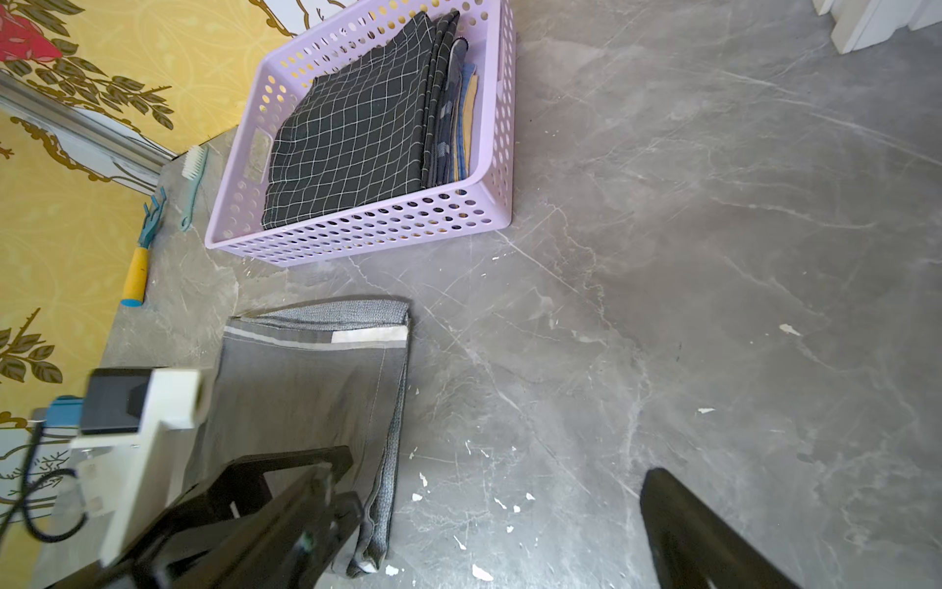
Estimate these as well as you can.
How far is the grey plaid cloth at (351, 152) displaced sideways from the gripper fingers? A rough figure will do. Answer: 13 centimetres left
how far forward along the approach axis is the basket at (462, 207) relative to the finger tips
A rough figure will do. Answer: approximately 21 centimetres
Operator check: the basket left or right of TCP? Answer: left
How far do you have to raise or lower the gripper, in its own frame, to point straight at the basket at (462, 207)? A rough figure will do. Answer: 3 centimetres up
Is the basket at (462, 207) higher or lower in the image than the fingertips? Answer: higher
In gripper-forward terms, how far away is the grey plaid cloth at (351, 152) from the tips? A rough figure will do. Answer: approximately 31 centimetres
